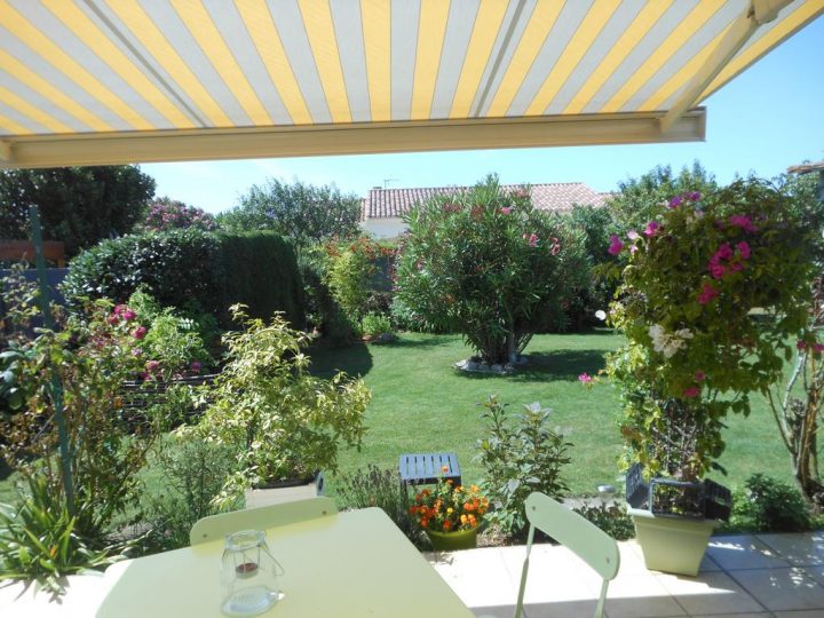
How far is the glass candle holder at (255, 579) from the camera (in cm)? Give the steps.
Edge pixels: (251, 530), (251, 617)
True size ≈ 27.6 cm
Size in the image = 617 − 530 = 87 px
Focal length ≈ 570 px
Depth = focal length × true size / size in the image = 570 × 27.6 / 87 = 180.8 cm
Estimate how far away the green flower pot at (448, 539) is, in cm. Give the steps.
Edge pixels: (425, 533), (478, 530)
True size ≈ 38.0 cm
Size in the image = √((478 − 425)² + (533 − 530)²) = 53 px
Depth = focal length × true size / size in the image = 570 × 38.0 / 53 = 408.7 cm
